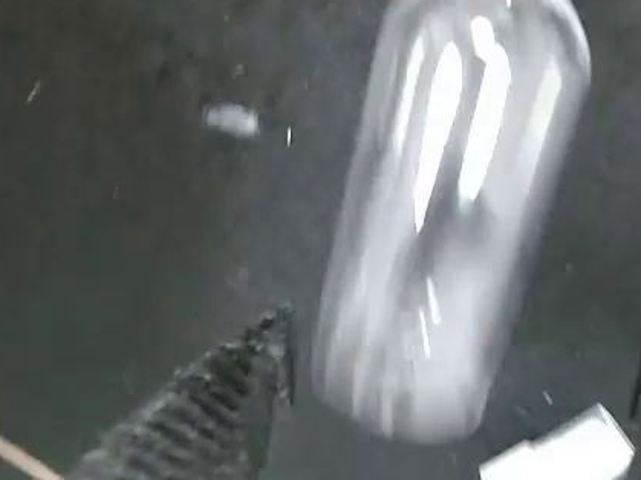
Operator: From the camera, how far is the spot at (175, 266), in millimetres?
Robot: Around 200 mm.
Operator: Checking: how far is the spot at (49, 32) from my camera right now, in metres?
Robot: Around 0.181 m.
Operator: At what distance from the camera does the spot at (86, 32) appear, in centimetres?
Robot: Around 18.0 cm.
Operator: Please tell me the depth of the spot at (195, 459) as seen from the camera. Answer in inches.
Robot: Around 3.7 in.
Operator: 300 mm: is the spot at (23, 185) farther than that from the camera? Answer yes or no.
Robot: No.
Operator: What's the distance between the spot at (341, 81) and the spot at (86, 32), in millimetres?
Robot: Around 66 mm.
